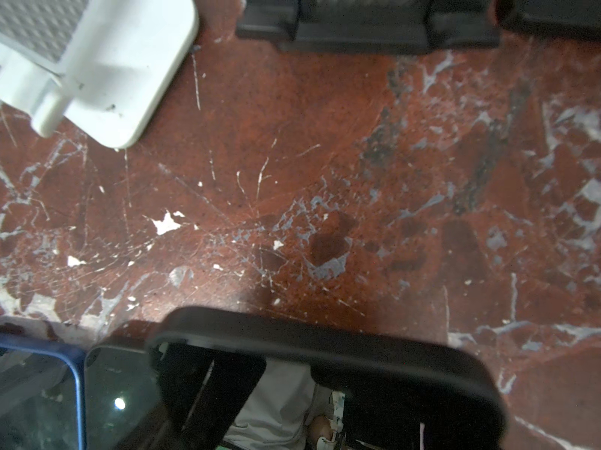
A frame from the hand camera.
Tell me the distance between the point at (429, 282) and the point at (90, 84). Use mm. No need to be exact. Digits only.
161
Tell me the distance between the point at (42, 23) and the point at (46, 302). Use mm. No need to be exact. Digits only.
114
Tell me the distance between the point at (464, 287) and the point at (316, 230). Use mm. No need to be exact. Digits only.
69
